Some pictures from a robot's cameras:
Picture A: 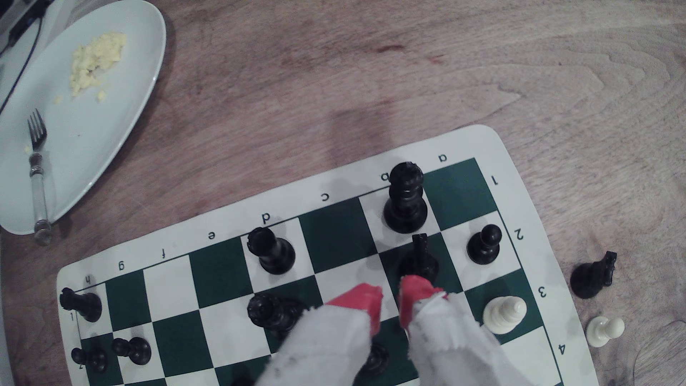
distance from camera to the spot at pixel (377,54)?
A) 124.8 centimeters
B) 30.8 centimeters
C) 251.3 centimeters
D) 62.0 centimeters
B)
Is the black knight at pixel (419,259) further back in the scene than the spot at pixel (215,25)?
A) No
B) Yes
A)
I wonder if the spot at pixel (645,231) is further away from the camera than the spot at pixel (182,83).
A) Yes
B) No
B)
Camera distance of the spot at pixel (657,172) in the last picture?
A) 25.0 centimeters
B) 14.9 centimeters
A)
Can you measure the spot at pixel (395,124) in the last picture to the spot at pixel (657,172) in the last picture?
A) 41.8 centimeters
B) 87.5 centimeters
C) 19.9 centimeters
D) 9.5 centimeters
C)
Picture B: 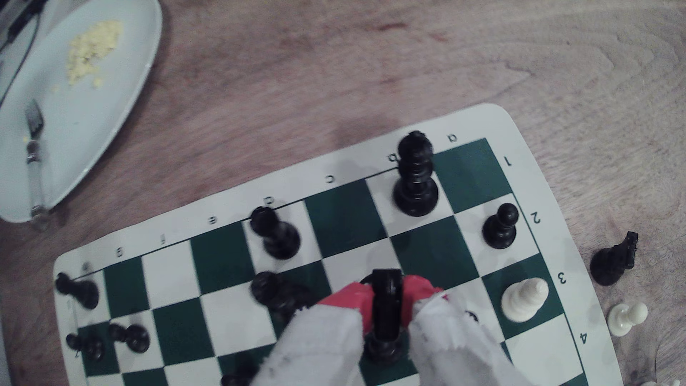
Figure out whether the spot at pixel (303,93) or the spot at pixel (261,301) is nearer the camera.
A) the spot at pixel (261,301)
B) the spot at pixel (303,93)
A)
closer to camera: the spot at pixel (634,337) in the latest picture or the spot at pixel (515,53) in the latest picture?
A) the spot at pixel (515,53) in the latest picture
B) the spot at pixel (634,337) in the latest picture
B)
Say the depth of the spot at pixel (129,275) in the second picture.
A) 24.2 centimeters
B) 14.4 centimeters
A)
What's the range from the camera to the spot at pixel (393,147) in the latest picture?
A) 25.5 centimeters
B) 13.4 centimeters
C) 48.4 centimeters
A)
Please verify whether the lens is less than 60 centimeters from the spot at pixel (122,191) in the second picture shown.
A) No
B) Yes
B)
